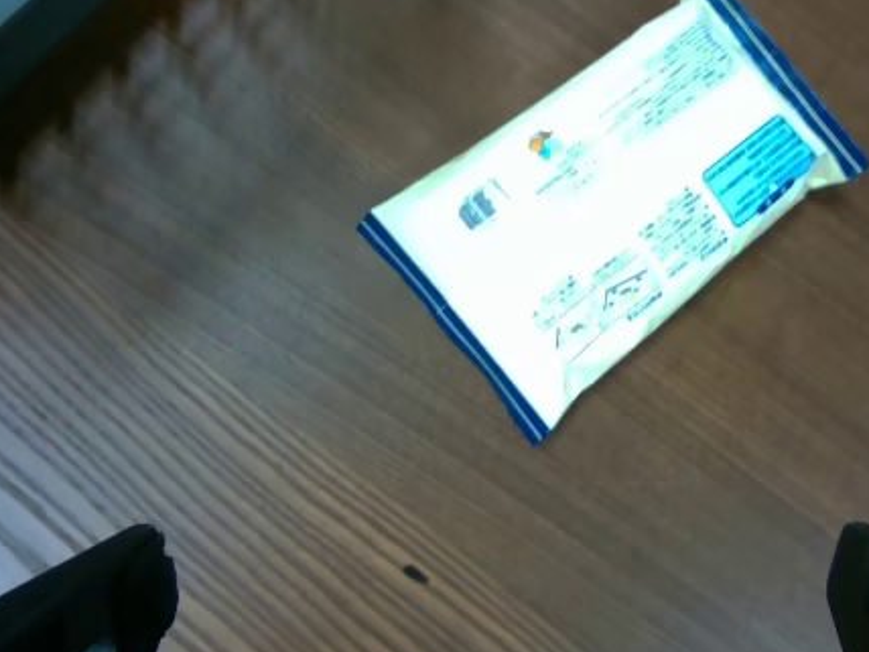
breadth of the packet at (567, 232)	12.4 centimeters
